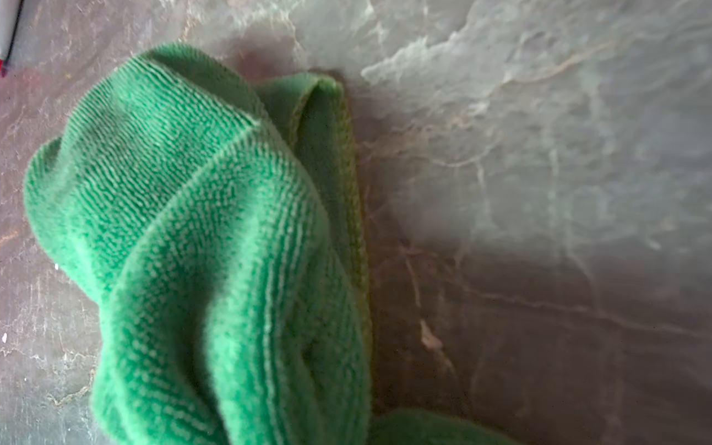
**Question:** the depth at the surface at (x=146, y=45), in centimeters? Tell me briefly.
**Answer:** The surface at (x=146, y=45) appears at a camera distance of 17.7 centimeters.

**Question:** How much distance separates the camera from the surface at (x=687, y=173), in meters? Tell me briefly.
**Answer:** The surface at (x=687, y=173) appears at a camera distance of 0.083 meters.

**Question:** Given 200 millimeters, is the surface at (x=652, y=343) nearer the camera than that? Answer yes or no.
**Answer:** yes

